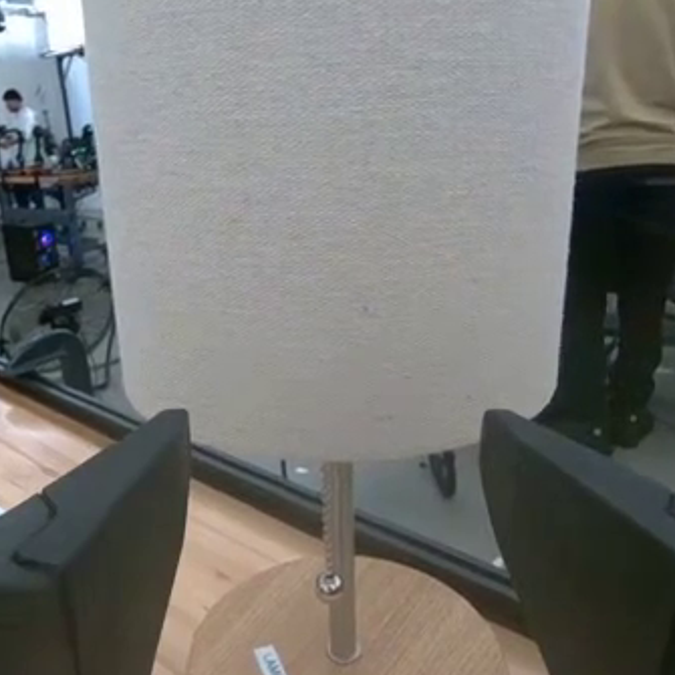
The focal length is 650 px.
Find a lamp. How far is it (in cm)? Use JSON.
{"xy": [335, 99], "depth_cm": 17.1}
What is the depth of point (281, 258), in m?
0.18
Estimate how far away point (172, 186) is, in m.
0.19
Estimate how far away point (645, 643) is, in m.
0.07
